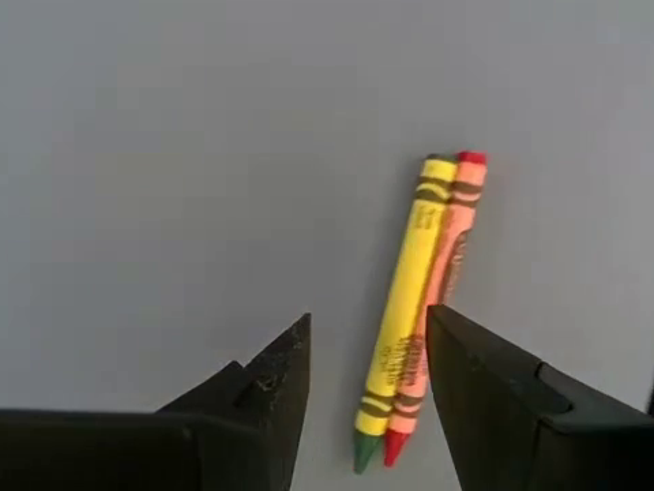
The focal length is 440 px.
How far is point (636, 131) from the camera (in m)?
0.142
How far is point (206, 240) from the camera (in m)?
0.118
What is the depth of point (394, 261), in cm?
13.0
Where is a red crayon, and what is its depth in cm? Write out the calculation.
Pixel: (439, 278)
Edges: (392, 464), (475, 153)
Size in pixels = sqrt((475 - 392)^2 + (464 - 153)^2) = 322 px
Actual size ≈ 9.6 cm
Distance from the camera = focal length * actual size / size in pixels = 440 * 9.6 / 322 = 13.1 cm
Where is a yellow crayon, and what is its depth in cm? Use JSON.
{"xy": [402, 303], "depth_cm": 12.3}
